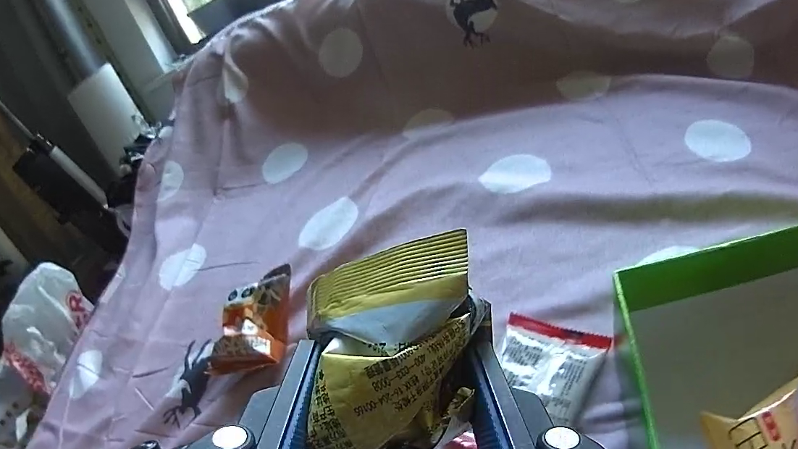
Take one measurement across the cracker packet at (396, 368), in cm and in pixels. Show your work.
Physical span ≈ 4.8 cm
Edges: (368, 257), (416, 446)
Apparent span = sqrt((416 - 368)^2 + (446 - 257)^2) = 195 px
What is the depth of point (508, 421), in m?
0.083
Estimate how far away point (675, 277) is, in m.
0.199
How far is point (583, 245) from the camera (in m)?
0.313
